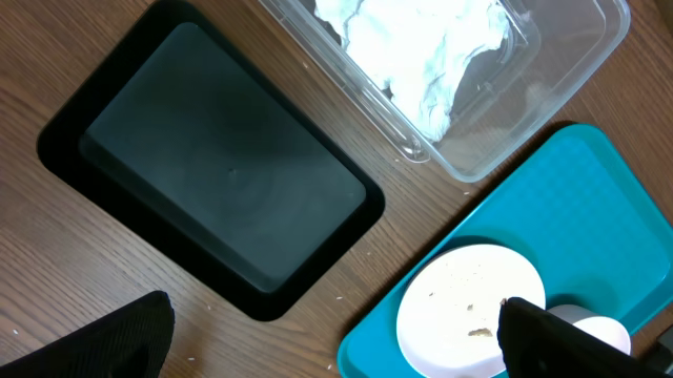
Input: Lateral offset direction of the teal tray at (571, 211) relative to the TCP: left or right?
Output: Right!
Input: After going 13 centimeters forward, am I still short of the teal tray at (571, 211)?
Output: yep
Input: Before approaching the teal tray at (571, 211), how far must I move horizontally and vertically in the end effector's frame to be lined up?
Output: 28.5 centimeters to the right; 13.4 centimeters down
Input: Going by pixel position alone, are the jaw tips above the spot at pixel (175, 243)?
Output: Nope
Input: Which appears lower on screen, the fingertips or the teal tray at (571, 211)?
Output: The fingertips
